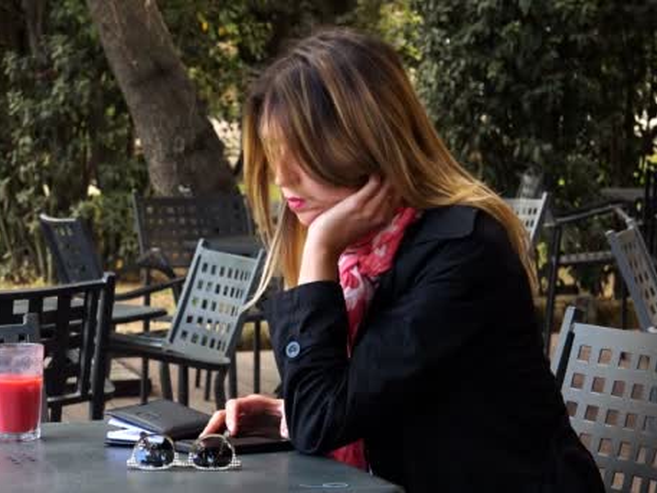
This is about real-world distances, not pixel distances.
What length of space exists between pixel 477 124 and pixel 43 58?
4.02 metres

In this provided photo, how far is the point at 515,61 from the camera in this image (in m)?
10.7

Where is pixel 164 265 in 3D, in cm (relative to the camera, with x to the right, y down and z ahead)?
(-82, 10, 798)

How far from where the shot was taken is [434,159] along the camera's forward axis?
104 inches

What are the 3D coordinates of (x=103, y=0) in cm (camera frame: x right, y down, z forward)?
(-144, -157, 1022)

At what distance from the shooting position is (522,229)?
2685 millimetres

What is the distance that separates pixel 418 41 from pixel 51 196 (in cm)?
361

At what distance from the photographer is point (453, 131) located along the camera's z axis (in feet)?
35.8

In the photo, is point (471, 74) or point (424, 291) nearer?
point (424, 291)

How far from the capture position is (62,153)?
13035 millimetres

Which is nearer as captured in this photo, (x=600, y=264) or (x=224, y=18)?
(x=600, y=264)

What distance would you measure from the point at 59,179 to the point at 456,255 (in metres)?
10.8

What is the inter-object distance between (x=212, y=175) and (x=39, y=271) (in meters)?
3.24

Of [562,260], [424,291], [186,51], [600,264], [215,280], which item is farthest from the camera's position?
[186,51]

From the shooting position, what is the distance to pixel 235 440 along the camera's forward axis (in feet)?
8.58

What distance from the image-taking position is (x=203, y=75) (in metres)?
13.1

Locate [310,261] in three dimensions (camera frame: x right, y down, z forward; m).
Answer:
(-0.03, 0.03, 2.66)

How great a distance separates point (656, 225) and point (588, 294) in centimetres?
212

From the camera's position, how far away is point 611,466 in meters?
2.91

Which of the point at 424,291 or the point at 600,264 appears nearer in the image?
the point at 424,291

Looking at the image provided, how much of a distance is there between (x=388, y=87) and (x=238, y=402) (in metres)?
0.60

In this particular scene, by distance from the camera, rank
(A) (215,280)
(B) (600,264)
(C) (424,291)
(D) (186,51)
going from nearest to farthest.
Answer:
(C) (424,291) → (A) (215,280) → (B) (600,264) → (D) (186,51)

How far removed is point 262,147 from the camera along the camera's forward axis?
2.75m
